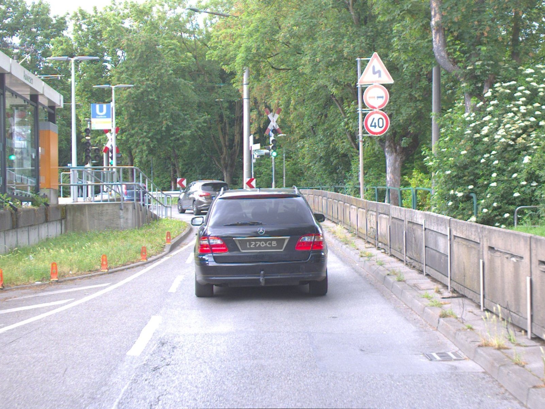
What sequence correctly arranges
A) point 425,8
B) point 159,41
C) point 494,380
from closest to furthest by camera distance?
point 494,380, point 425,8, point 159,41

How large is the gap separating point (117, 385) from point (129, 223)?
21.2 metres

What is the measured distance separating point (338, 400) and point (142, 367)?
7.21ft

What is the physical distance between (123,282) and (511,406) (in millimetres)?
11021

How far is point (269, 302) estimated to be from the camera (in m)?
15.1

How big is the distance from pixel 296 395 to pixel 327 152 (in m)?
48.7

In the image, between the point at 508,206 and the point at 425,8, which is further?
the point at 425,8

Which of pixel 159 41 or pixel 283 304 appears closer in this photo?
pixel 283 304

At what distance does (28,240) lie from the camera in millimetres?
23430

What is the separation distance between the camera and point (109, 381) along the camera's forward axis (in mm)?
9180

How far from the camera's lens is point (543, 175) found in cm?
2601

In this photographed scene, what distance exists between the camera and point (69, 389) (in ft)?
28.9

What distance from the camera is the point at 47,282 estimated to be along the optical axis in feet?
59.6

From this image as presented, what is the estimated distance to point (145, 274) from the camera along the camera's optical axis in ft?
65.9

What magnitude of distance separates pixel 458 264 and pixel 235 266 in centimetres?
277

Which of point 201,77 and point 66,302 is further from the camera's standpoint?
point 201,77

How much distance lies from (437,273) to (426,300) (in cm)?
228

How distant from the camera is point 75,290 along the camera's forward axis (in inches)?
671

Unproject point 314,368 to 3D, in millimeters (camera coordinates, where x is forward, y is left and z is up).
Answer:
(9802, -350, -1370)

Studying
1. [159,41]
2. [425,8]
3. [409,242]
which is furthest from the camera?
[159,41]

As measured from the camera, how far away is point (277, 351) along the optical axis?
10.8m

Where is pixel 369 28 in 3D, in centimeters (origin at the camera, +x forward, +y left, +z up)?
(4244, -352, 635)

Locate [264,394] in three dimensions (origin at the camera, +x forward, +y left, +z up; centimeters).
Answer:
(872, 6, -141)
